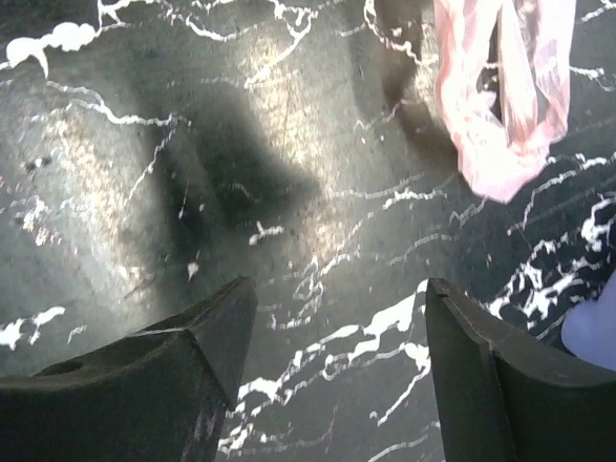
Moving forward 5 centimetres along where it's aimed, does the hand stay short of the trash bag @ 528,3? yes
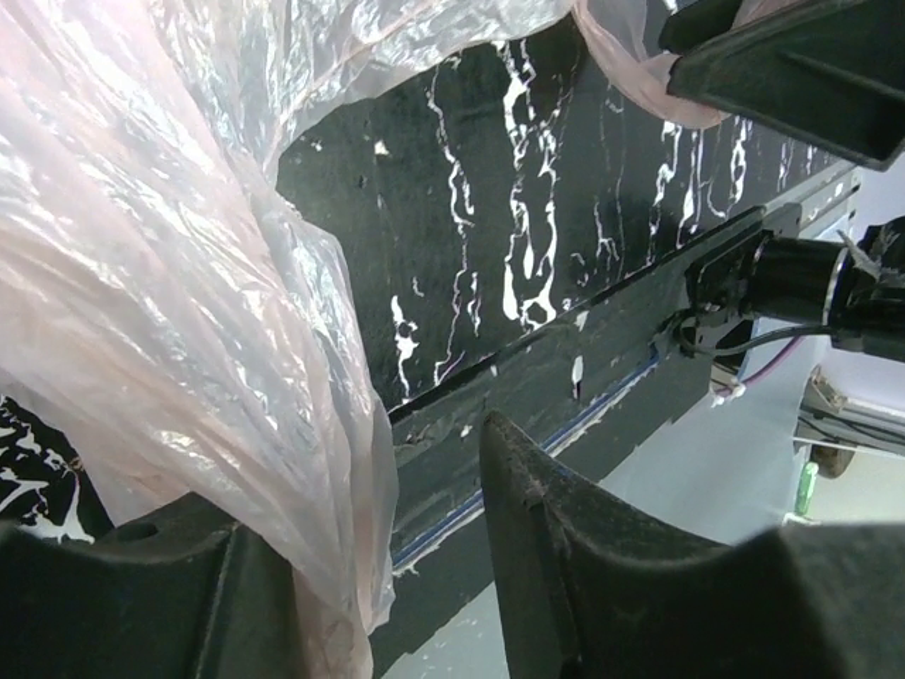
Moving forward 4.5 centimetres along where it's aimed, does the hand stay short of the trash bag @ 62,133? no
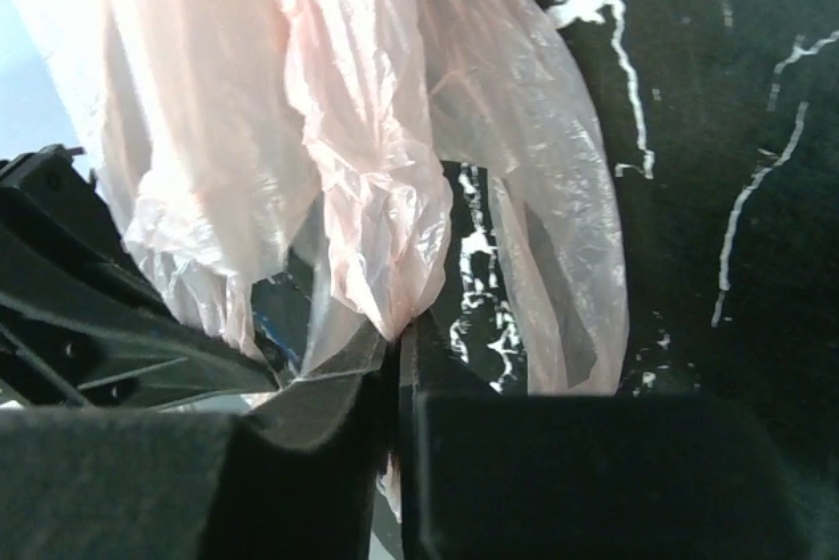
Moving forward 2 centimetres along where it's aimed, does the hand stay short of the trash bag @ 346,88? yes
